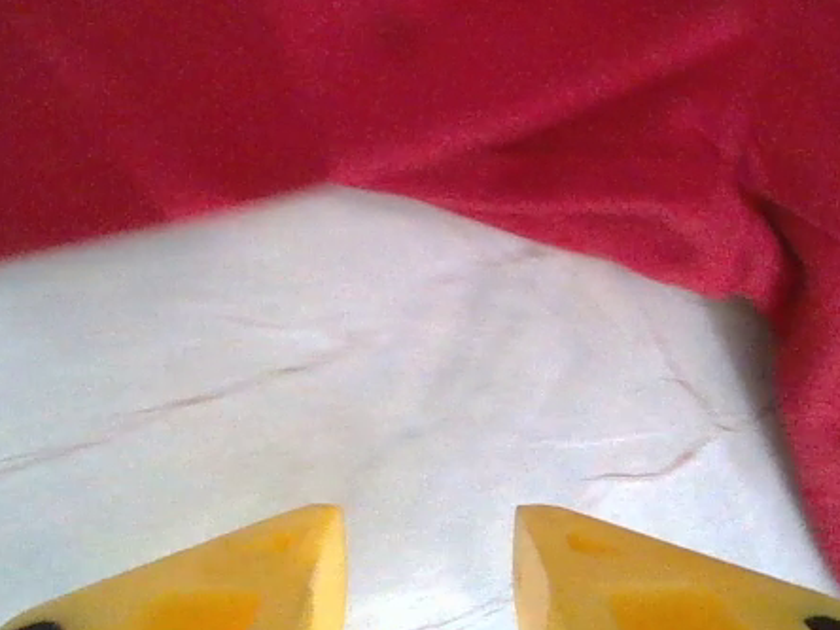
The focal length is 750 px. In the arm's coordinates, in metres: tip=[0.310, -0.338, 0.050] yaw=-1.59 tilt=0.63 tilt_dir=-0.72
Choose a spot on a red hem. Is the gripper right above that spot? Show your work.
Red hem: pixel (587, 233)
Going straight down, the gripper lands at: (350, 485)
Error right in the picture ≈ 0.043 m
Error up in the picture ≈ 0.041 m
Picture right, in the arm's axes = (cos(yaw), sin(yaw)) = (cos(-1.59), sin(-1.59)) = (-0.019, -1.000)
Picture up, in the arm's axes = (-sin(yaw), cos(yaw)) = (1.000, -0.019)
Move = error right × picture right + error up × picture up = 0.043 × (-0.019, -1.000) + 0.041 × (1.000, -0.019) = (0.040, -0.044) m
Goal = tip + move = (0.310, -0.338) + (0.040, -0.044) = (0.350, -0.382) m
Length of the move = √(0.040² + (-0.044)²) = 0.059 m
Lined up (within 0.02 m)? 0.059 ≥ 0.02, so no
